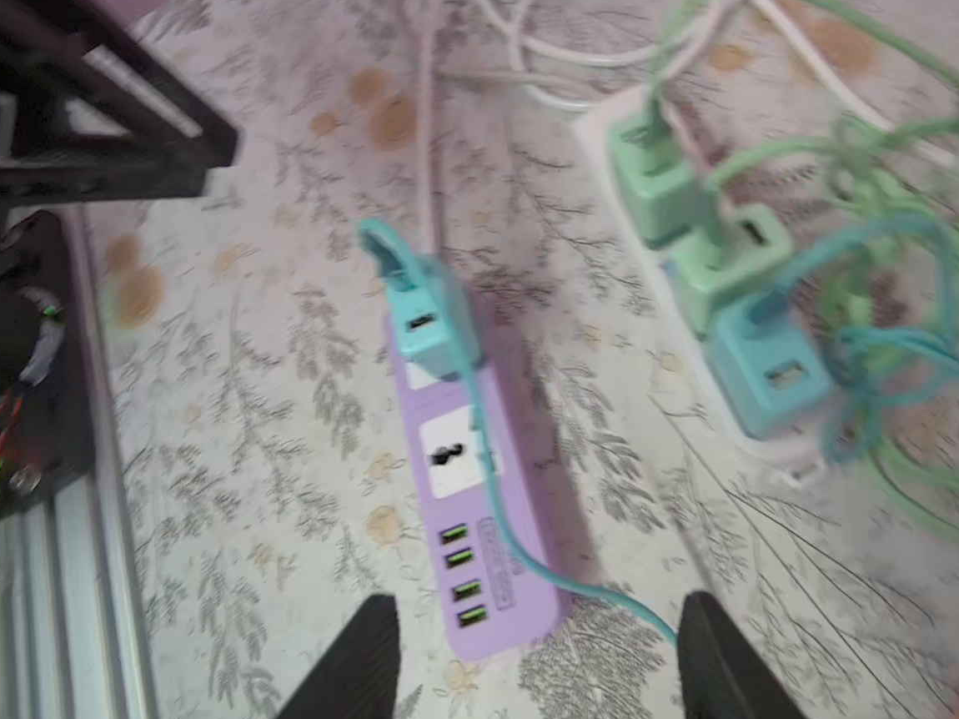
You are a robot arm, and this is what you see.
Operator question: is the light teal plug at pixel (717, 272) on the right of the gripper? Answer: yep
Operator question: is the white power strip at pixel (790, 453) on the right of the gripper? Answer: yep
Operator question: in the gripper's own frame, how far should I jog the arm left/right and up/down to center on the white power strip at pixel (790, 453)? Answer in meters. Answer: right 0.100 meters; down 0.061 meters
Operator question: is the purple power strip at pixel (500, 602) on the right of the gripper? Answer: nope
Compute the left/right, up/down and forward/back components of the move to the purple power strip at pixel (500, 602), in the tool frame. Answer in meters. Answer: left 0.017 meters; down 0.114 meters; forward 0.095 meters
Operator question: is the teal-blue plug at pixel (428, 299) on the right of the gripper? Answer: nope
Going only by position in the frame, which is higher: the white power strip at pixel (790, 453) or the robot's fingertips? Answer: the white power strip at pixel (790, 453)
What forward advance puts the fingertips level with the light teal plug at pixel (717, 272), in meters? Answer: about 0.129 meters
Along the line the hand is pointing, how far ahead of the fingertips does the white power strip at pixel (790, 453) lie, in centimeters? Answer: about 11.8 centimeters
